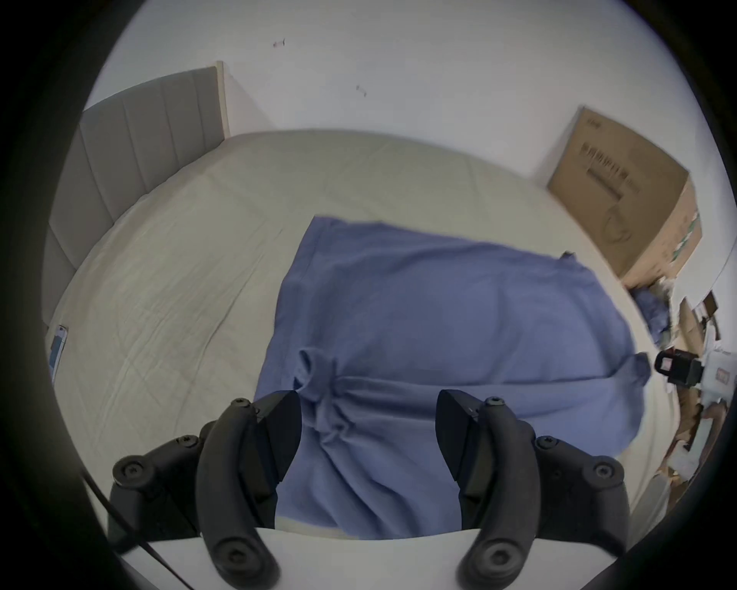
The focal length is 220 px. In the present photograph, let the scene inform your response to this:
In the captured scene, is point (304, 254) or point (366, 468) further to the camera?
point (304, 254)

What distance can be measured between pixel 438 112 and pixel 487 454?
0.960m

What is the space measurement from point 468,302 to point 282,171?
43.2cm

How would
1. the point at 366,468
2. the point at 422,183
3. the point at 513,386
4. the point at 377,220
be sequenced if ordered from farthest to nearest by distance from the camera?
the point at 422,183, the point at 377,220, the point at 513,386, the point at 366,468

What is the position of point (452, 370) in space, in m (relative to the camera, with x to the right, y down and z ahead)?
(0.078, 0.069, 0.187)

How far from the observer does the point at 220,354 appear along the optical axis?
165 millimetres

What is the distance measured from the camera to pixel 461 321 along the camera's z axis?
22.0cm

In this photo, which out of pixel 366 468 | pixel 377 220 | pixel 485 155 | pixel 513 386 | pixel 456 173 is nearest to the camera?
pixel 366 468

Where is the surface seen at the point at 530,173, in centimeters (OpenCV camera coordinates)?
(74.9, -56.7, 72.4)

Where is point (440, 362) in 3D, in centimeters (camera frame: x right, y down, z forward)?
(6.7, 6.2, 19.0)

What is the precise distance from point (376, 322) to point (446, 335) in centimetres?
7.2

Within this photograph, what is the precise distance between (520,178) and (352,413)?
1.023m

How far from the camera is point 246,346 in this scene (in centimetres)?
17.5

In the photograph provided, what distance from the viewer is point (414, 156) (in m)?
0.538

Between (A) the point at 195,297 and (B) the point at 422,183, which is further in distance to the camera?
(B) the point at 422,183

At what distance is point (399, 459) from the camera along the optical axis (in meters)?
0.138

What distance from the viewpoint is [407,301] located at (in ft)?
0.741

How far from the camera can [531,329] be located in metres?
0.225

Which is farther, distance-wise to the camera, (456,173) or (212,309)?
(456,173)

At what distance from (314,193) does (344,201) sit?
0.057 metres

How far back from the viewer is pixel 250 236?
25.9 centimetres

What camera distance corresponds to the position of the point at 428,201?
367mm

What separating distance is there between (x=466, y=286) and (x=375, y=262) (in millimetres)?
117
